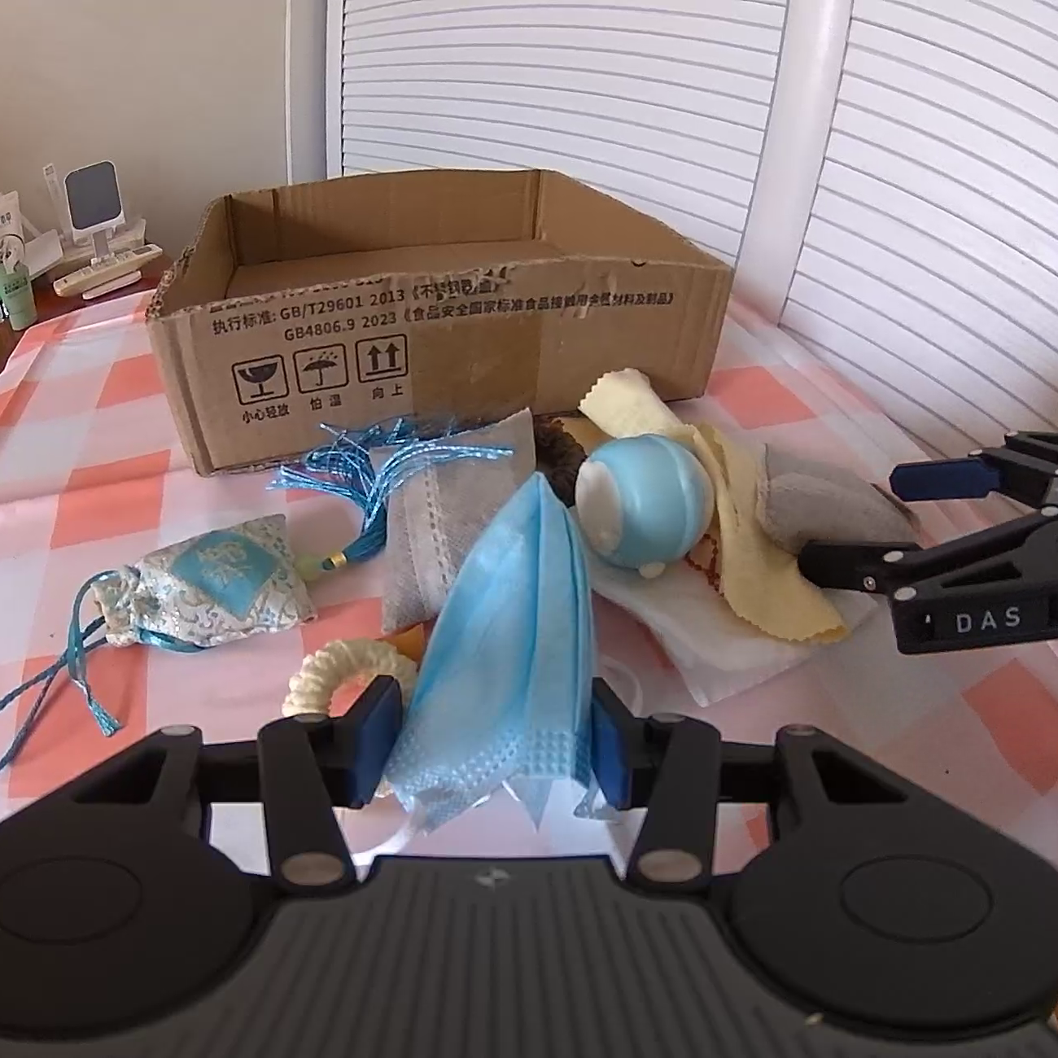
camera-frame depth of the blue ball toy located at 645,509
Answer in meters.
0.186 m

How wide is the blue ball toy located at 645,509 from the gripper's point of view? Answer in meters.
0.045 m

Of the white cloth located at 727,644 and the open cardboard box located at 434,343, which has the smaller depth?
The white cloth

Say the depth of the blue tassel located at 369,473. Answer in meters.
0.234 m

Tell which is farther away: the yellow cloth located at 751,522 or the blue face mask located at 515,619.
The yellow cloth

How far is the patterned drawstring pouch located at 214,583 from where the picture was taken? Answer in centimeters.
17.4 cm

